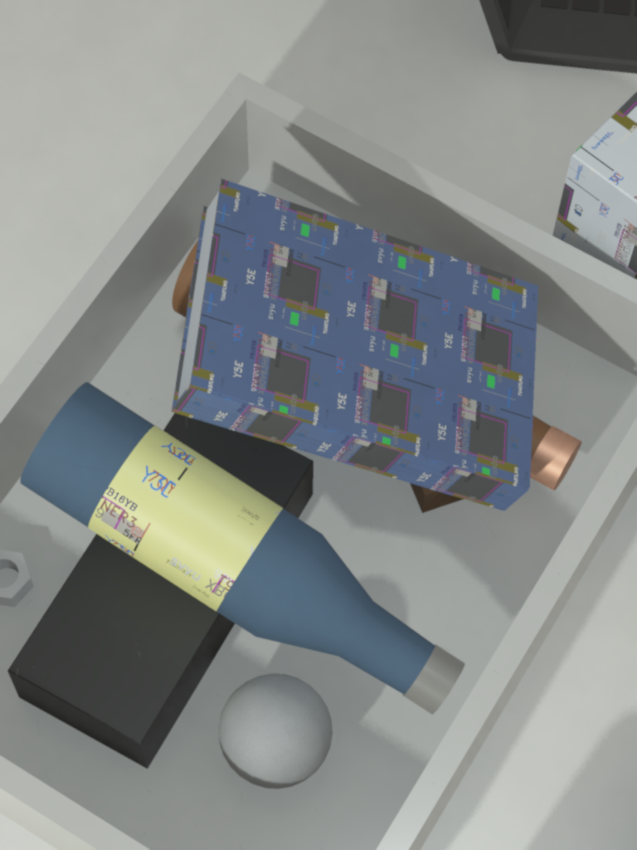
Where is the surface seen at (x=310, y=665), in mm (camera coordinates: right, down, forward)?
(-4, 125, 1012)

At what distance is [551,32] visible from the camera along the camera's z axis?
1.173 meters

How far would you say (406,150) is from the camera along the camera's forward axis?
115.1cm

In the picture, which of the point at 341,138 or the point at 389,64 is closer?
the point at 341,138

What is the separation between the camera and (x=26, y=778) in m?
0.912

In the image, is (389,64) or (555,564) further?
(389,64)

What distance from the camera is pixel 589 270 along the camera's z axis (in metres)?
1.032

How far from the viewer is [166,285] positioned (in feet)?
3.632

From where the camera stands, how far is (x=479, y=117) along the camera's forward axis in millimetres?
1161

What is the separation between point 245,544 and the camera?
92.6 centimetres

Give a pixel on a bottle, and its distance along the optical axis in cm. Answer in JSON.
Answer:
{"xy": [224, 543], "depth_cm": 92.6}

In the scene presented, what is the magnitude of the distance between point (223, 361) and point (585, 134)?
0.334 m

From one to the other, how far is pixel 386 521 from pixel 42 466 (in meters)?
0.207

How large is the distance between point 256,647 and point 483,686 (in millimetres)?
139

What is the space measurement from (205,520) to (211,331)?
0.302 feet

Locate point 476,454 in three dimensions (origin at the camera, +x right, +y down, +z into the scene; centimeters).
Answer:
(7.9, 1.5, 97.2)

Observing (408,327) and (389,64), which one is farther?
(389,64)

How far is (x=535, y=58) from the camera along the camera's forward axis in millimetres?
1171
